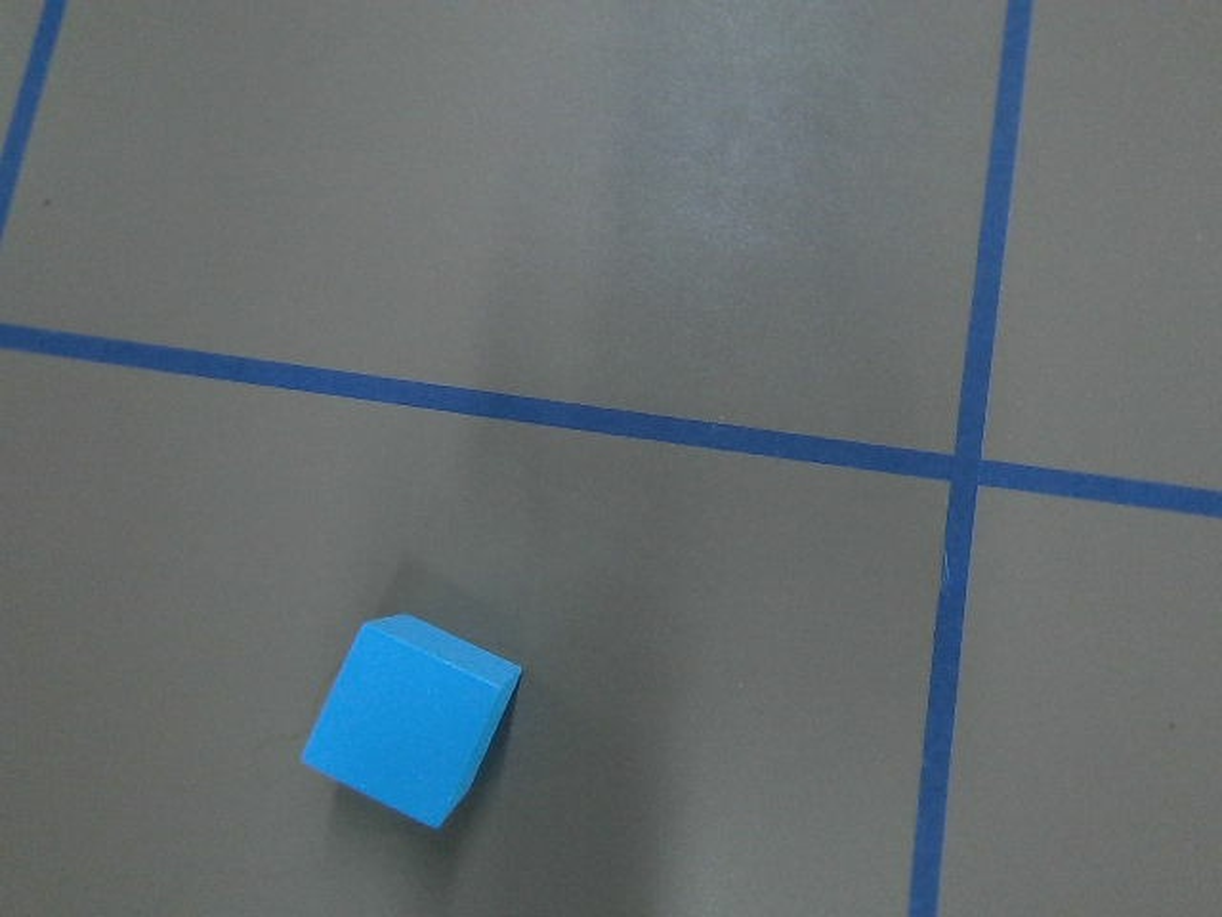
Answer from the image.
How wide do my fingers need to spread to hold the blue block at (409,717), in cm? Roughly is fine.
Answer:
~5 centimeters.
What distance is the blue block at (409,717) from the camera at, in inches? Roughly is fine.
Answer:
~11 inches.
